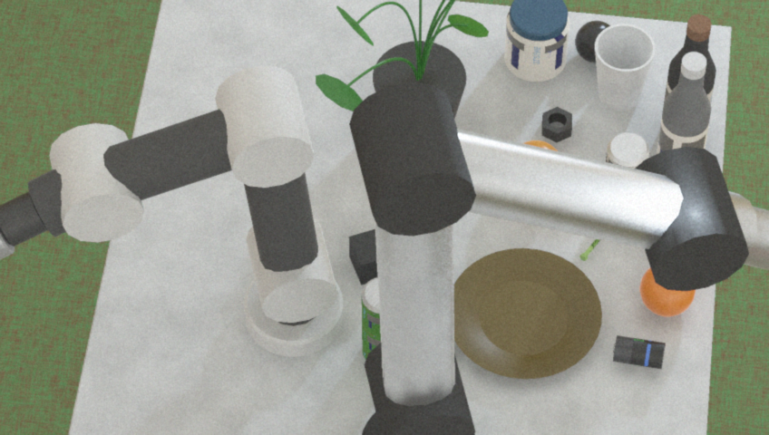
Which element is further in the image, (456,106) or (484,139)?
(456,106)

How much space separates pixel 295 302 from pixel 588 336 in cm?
37.3

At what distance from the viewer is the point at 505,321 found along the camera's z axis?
11.102ft

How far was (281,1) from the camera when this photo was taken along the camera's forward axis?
368.0 cm

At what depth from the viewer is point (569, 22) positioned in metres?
3.555

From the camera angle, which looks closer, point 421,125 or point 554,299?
point 421,125

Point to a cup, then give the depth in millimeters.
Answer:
[622,64], 3581 millimeters

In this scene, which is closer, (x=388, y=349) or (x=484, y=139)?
(x=484, y=139)

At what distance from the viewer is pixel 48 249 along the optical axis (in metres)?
4.443

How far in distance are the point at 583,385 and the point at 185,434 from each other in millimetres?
491

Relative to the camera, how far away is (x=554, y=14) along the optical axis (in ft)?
11.606

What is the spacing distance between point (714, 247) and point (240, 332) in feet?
2.417

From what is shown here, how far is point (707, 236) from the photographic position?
2.856m

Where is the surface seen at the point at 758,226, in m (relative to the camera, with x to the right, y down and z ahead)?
(0.408, 0.009, 2.961)

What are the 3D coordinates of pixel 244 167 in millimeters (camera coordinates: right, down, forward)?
(-156, -56, 3023)

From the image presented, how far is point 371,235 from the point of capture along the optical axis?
11.177 ft

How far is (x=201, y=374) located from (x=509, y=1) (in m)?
1.571

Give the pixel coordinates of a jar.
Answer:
(537, 39)

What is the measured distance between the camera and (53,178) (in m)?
3.106
